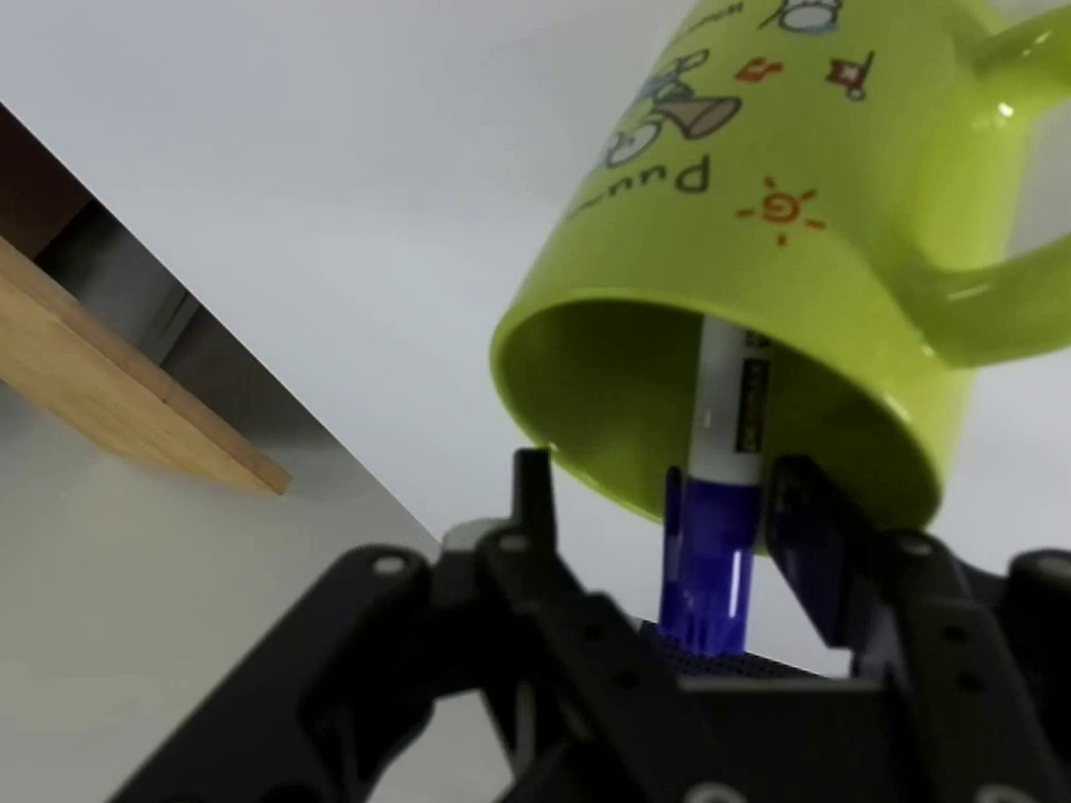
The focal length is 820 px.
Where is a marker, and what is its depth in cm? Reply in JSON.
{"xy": [711, 494], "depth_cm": 17.9}
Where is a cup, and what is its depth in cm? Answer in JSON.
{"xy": [795, 202], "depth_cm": 12.8}
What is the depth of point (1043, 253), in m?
0.111
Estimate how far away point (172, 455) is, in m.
1.171
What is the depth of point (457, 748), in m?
0.873
